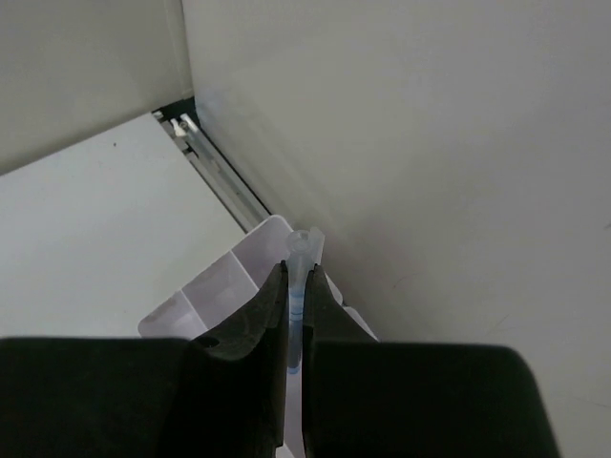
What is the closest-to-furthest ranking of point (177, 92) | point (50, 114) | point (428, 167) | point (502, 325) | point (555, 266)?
point (555, 266) → point (428, 167) → point (502, 325) → point (50, 114) → point (177, 92)

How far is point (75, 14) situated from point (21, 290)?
0.878ft

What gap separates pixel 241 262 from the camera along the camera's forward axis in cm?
34.3

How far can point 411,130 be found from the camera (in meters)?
0.237

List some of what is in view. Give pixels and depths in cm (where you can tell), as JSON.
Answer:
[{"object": "thin blue pen", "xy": [304, 250], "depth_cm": 13.1}, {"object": "clear compartment tray", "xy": [204, 287]}]

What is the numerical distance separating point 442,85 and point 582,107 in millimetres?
69

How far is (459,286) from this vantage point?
0.284 m

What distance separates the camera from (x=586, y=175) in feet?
0.553

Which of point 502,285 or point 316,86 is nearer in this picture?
point 502,285

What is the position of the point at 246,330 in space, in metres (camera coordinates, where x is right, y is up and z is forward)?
(-0.015, -0.023, 0.084)

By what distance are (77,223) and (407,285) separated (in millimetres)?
356

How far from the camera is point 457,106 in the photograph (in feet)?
0.661

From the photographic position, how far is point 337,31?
0.239 m

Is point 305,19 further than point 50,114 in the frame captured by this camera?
No

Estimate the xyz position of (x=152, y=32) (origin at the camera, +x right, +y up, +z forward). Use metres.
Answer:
(-0.169, 0.202, 0.388)

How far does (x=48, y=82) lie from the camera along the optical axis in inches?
14.12

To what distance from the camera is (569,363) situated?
0.240 metres

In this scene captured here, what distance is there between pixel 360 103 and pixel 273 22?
97 mm
